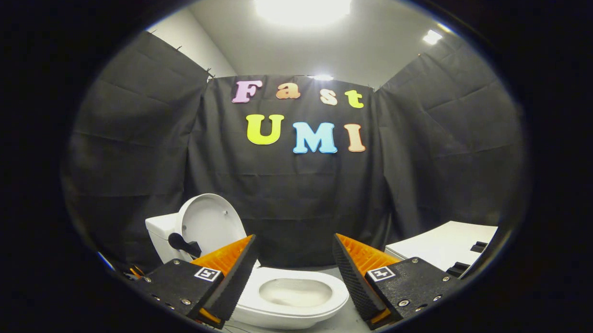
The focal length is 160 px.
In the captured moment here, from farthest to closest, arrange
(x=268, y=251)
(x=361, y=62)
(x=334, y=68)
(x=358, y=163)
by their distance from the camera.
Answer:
1. (x=334, y=68)
2. (x=361, y=62)
3. (x=358, y=163)
4. (x=268, y=251)

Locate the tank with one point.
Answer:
[159, 232]

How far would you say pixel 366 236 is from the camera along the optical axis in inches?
43.88

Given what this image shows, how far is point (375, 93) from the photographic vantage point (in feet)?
4.864

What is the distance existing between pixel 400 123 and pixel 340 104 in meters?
0.642

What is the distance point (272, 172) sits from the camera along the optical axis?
3.916ft

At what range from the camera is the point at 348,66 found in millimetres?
1662

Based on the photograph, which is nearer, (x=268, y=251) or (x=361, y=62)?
(x=268, y=251)

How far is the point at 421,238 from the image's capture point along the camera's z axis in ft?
1.287

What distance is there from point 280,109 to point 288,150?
1.588 ft

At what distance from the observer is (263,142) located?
49.65 inches

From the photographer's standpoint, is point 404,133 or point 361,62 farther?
point 361,62

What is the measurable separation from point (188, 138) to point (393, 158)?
1726mm

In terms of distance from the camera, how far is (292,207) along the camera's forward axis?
3.696 feet

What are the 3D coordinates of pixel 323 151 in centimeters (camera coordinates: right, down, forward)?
(22.6, -14.5, 128.6)

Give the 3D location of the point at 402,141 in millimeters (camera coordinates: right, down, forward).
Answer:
(861, -240, 1061)

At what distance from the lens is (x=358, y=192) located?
120.6 centimetres

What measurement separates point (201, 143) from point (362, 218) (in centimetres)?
154.2
